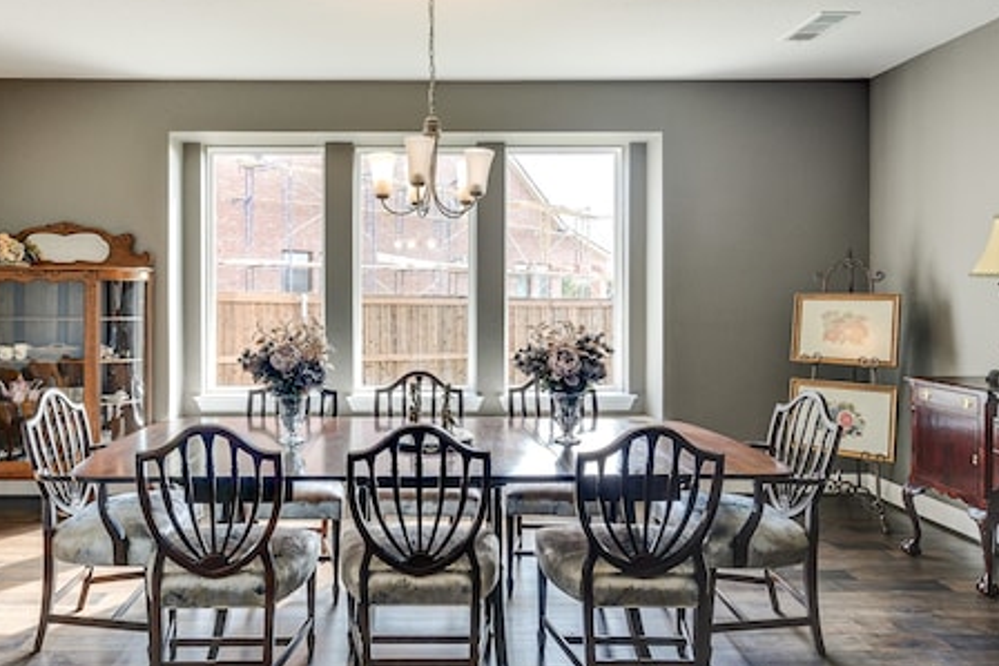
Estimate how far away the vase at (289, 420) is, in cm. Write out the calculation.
Endpoints: (290, 393), (295, 448)
Physical size ≈ 22.3 cm
Size in the image = √((295 - 290)² + (448 - 393)²) = 55 px
Focal length ≈ 860 px
Distance = focal length · physical size / size in the image = 860 · 22.3 / 55 = 348.7 cm
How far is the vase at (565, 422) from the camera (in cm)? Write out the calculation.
Endpoints: (567, 392), (567, 446)
Physical size ≈ 22.2 cm
Size in the image = 446 - 392 = 54 px
Distance = focal length · physical size / size in the image = 860 · 22.2 / 54 = 353.6 cm
